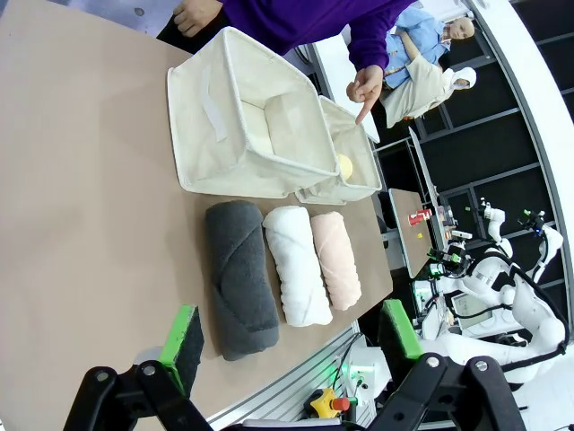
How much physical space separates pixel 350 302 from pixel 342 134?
1.610 feet

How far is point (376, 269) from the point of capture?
3.413 ft

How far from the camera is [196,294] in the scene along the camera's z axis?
42.2 cm

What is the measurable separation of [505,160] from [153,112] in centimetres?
390.8

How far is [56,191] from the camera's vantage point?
28.9 cm

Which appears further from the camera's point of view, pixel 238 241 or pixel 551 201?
pixel 551 201

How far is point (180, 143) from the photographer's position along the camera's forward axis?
1.490ft

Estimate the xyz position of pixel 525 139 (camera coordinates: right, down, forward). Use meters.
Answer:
(2.759, -0.933, 2.961)

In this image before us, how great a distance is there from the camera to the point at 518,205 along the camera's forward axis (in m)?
3.110

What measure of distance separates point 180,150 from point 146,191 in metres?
0.091

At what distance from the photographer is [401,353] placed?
0.348 feet

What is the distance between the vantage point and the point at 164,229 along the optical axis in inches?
16.02

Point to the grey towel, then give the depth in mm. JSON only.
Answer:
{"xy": [240, 274], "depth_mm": 418}

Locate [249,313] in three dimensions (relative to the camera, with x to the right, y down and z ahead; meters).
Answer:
(-0.046, 0.120, 0.407)

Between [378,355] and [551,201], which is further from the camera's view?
[551,201]

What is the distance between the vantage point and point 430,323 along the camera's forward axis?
2.010 meters

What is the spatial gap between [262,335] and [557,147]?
3.806 m
